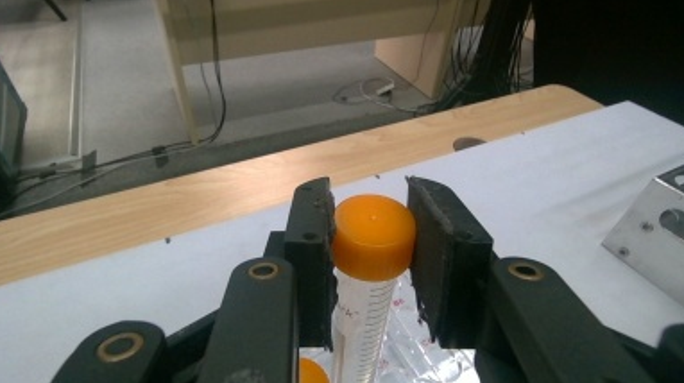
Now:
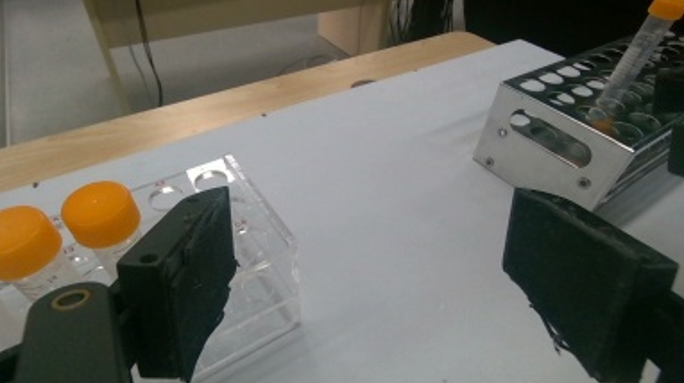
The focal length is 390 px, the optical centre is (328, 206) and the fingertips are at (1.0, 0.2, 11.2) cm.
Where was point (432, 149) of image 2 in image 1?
[555, 229]
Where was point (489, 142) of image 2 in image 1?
[627, 232]
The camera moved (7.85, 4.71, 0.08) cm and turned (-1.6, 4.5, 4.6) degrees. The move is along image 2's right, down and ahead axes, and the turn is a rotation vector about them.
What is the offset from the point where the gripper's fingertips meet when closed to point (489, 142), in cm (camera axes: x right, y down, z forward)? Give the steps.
In image 1: (627, 232)
Lens distortion: small
Without the rotation = (627, 232) rotated by (1.6, -4.5, -4.6) degrees = (582, 198)
Disparity in x = 582 - 489 = 93 px
Pixels from centre = 582 - 328 = 254 px
Depth = (focal length * move right - pixels from centre * move ahead) / disparity = (390 * 7.85 - 254 * 0.08) / 93 = (3061.5 - 20.32) / 93 = 3041.18 / 93 = 32.7 cm
Right of the camera = (x - centre x) * depth / focal length = (489 - 328) * 32.7 / 390 = 13.5 cm
Down from the camera = (y - centre y) * depth / focal length = (142 - 206) * 32.7 / 390 = -5.4 cm
Offset = (right, down, depth) - fingertips = (13.5, -5.4, 32.7) - (1.0, 0.2, 11.2) = (12.5, -5.6, 21.5) cm
Would closing now pinch that exact spot? no
